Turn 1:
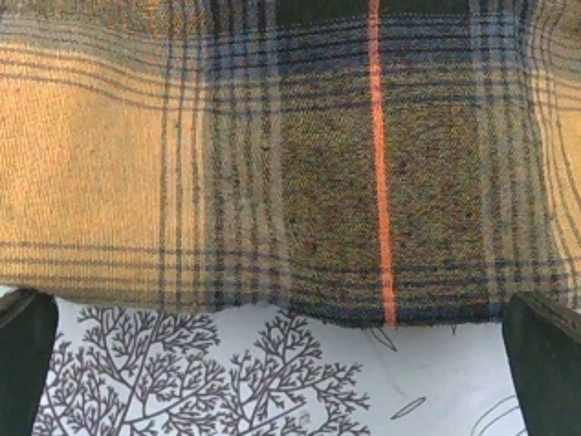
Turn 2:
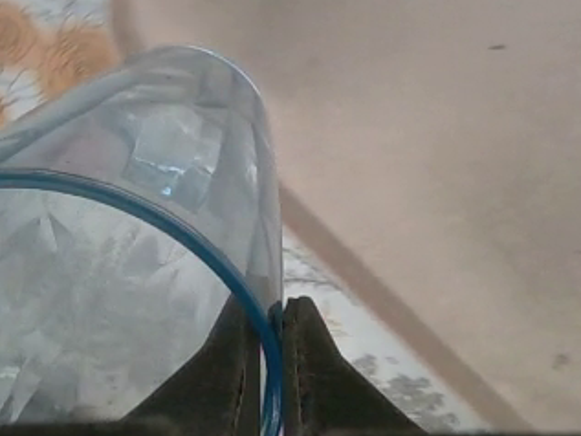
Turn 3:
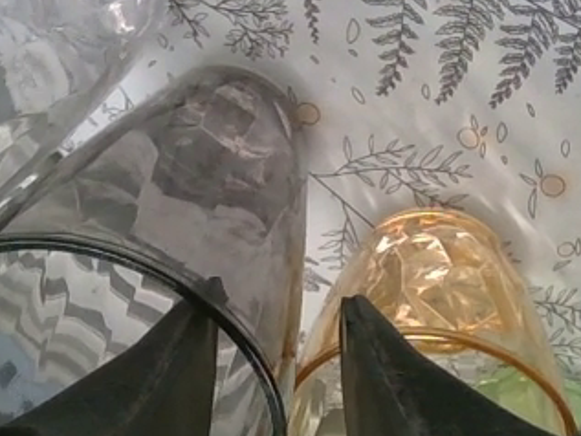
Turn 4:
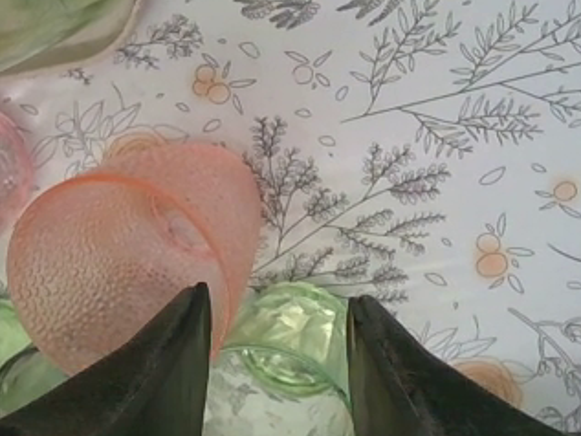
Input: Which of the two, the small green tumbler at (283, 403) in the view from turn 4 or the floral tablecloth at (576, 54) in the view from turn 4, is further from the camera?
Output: the small green tumbler
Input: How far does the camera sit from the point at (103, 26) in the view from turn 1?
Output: 160 mm
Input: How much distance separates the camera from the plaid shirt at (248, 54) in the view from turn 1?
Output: 160 mm
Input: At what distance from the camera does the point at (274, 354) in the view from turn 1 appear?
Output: 167 mm
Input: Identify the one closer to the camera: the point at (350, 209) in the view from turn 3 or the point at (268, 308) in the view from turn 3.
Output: the point at (268, 308) in the view from turn 3
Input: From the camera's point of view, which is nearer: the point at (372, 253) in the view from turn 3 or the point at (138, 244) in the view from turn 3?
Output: the point at (138, 244) in the view from turn 3
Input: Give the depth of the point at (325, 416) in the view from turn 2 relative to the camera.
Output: 83 mm
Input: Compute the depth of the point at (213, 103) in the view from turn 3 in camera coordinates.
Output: 222 mm
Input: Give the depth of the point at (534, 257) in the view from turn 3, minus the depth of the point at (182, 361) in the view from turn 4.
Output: 157 mm
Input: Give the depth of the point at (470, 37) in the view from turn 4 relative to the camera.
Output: 279 mm
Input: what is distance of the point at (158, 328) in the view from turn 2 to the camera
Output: 170 mm
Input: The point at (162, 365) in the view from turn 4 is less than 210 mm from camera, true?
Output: yes
